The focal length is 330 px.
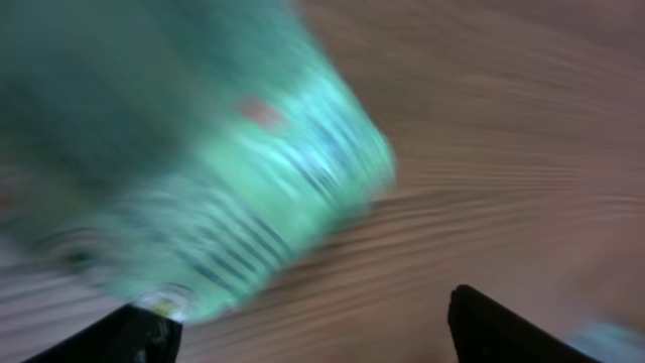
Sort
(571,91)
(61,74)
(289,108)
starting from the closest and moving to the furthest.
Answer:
1. (61,74)
2. (289,108)
3. (571,91)

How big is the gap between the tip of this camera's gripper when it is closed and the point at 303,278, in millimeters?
43

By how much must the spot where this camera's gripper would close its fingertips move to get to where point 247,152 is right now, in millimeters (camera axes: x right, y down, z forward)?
(-21, -43, 1)

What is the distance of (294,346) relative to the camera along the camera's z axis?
6.23 inches

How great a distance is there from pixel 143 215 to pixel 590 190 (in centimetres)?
28.3

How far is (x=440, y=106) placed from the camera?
0.124 m

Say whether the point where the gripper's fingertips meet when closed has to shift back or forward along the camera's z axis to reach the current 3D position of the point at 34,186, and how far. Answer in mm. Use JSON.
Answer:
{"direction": "back", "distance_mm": 19}

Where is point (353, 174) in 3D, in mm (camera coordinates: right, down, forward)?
(12, -2, 120)

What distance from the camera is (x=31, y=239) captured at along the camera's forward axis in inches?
3.20

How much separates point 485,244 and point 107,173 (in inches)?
7.83

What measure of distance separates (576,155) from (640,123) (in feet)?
0.211

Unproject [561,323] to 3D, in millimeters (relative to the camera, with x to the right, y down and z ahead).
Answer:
(298, 176, 398)

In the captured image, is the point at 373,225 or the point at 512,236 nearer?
the point at 373,225

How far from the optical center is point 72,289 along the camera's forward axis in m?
0.093

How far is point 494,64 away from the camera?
4.98 inches

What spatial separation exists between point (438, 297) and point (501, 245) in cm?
5.3

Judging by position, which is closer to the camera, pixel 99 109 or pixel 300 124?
pixel 99 109

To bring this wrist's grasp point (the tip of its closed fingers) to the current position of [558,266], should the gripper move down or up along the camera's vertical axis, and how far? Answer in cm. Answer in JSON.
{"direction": "down", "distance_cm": 4.2}

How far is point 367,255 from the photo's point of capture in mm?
149

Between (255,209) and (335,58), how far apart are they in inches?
2.10

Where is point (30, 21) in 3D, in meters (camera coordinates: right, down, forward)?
(-0.056, -0.031, 0.063)

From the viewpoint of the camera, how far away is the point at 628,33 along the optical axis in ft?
0.519

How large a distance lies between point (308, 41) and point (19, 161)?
0.075 metres

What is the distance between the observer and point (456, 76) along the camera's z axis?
0.396ft

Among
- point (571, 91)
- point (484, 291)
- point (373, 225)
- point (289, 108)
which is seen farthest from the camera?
point (484, 291)

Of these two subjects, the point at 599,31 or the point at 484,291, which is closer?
the point at 599,31

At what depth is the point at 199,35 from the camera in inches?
3.02
